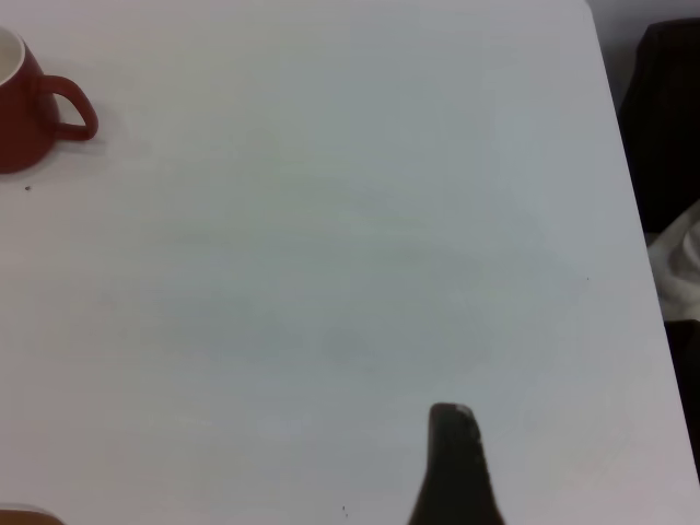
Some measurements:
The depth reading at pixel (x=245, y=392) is 19 in.
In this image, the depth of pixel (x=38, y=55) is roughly 25 in.
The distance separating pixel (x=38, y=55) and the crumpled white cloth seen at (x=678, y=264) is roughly 31 in.
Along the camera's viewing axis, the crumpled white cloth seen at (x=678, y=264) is 34 in out.
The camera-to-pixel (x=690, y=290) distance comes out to 34 in.
